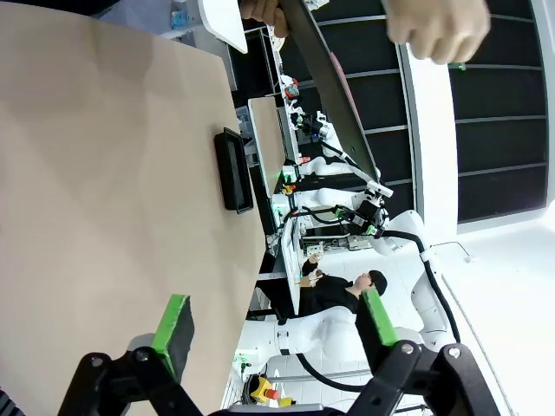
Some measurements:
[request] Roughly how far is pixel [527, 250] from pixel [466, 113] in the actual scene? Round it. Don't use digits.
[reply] two hundred twenty-two centimetres
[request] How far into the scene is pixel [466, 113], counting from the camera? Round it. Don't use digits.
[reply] three hundred eighty-six centimetres
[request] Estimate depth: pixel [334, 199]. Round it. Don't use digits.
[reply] two hundred four centimetres
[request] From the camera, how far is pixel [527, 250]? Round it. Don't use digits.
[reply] three hundred fifty-four centimetres
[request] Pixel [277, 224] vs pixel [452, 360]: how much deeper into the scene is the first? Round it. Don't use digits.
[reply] one hundred ninety-four centimetres
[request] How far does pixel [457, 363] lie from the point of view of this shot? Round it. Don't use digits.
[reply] nine centimetres
